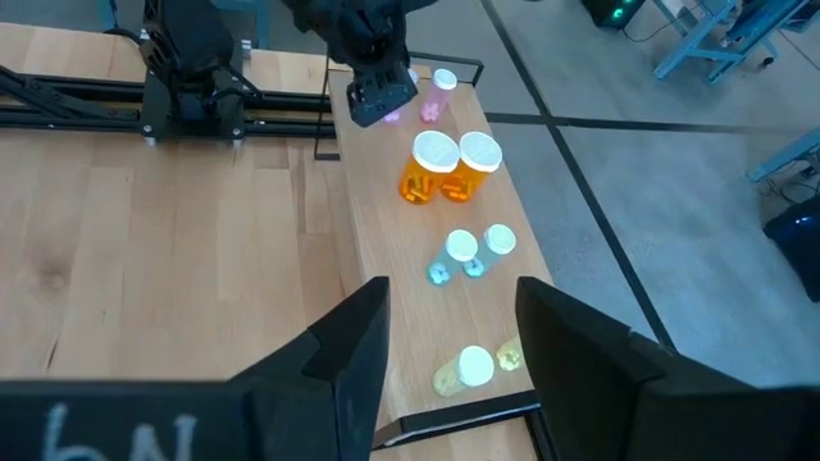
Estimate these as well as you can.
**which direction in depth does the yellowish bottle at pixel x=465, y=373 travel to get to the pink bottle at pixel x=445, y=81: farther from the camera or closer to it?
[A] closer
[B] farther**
B

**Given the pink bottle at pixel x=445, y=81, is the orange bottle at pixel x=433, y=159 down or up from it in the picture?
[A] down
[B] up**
A

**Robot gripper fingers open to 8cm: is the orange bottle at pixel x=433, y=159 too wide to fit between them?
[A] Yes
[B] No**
B

